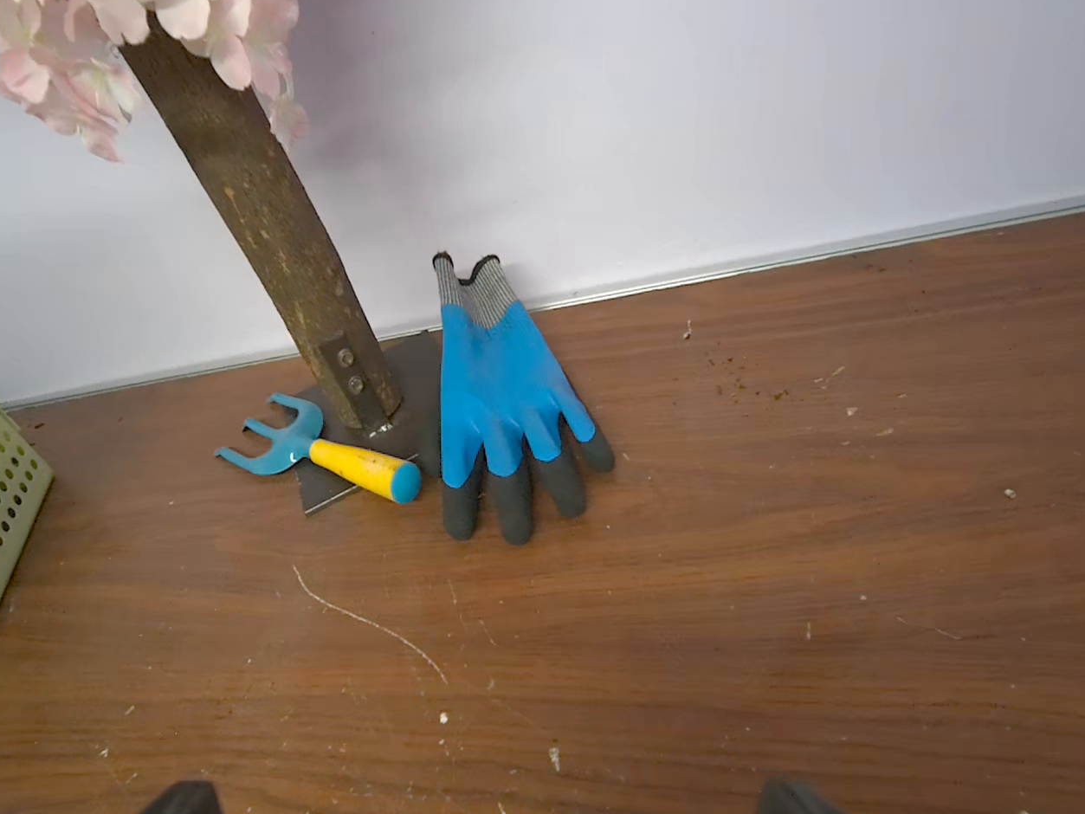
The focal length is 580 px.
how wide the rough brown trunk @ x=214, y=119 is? 5.0 centimeters
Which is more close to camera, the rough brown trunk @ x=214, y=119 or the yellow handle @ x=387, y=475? the rough brown trunk
